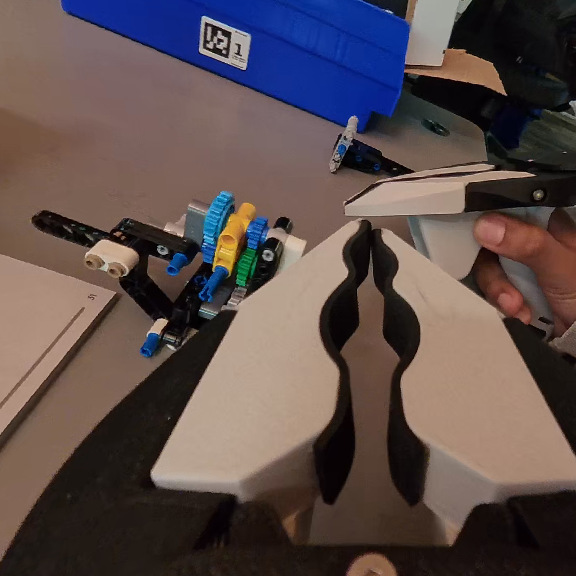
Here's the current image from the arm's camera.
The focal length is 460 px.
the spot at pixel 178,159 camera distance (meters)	0.31
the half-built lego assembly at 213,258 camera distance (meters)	0.20
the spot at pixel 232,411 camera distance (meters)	0.08
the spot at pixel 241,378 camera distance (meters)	0.08
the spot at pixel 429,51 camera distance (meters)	0.40
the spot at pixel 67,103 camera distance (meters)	0.32
